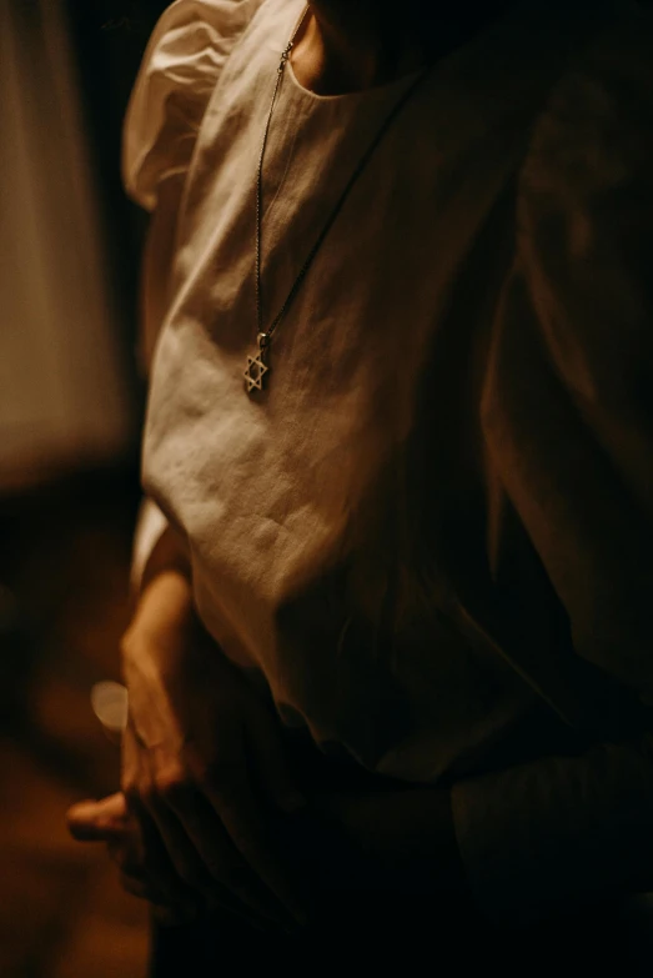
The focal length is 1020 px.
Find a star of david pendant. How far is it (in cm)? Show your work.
Position in the image: (257, 365)
Opposite edges: (250, 392), (265, 332)
Size in pixels = √((265 - 250)² + (392 - 332)²) = 62 px
True size ≈ 2.8 cm
Distance = focal length · true size / size in pixels = 1020 · 2.8 / 62 = 46.1 cm
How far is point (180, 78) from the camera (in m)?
0.540
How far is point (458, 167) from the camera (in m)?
0.395
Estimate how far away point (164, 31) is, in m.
0.547
